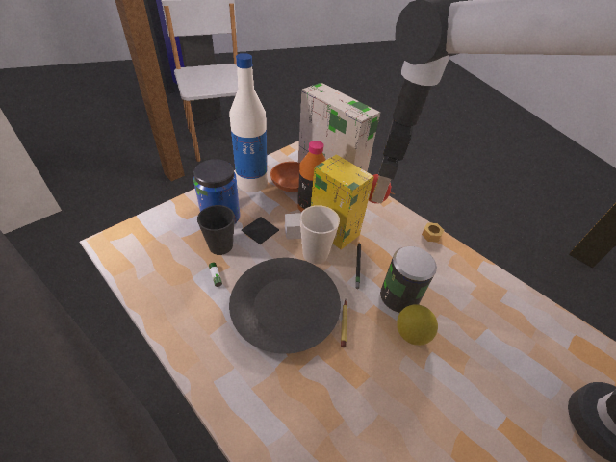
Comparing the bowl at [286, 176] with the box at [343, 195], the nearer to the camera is the box.
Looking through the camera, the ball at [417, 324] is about 57.4 cm away.
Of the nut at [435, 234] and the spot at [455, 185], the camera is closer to the nut at [435, 234].
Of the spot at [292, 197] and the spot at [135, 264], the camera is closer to the spot at [135, 264].
